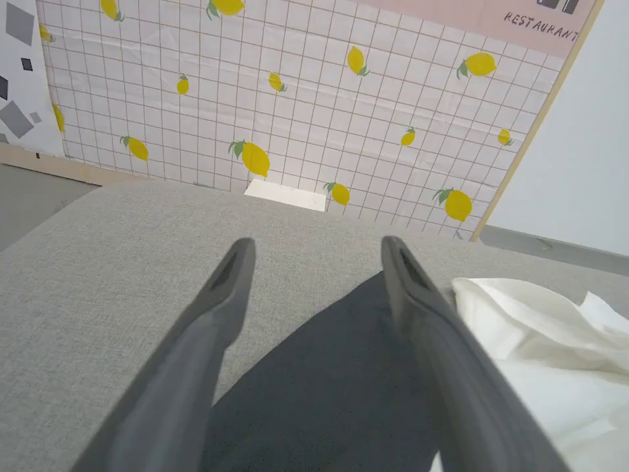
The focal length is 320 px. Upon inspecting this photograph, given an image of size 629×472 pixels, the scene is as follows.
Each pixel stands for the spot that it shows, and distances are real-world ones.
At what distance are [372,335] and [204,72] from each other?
791 mm

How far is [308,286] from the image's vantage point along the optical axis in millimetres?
291

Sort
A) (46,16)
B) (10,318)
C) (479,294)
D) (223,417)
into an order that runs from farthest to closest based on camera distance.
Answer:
1. (46,16)
2. (479,294)
3. (10,318)
4. (223,417)

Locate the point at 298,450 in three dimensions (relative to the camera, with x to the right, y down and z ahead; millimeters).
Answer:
(-9, 117, 178)

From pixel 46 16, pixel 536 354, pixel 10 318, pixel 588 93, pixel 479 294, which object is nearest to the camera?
pixel 10 318

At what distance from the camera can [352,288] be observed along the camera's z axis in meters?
0.299

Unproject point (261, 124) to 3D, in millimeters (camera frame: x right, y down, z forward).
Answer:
(-142, -299, 850)

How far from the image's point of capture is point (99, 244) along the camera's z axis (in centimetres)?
29.6

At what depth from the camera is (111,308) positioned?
0.237 meters

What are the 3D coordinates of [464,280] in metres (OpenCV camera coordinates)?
(0.140, 0.041, 0.307)

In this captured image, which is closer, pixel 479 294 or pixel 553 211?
pixel 479 294

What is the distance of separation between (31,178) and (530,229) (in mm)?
1703

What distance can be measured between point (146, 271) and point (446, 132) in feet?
2.600

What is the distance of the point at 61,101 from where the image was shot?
844 mm

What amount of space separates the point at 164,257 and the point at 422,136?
0.740m

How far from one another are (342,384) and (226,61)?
0.800m

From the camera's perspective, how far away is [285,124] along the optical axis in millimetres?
845

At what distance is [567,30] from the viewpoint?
2.258 feet

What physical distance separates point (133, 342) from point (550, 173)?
49.65 inches

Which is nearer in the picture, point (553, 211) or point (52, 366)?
point (52, 366)

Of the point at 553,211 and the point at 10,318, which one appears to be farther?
the point at 553,211

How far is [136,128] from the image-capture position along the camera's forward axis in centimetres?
87.8

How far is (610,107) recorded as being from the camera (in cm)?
93.2
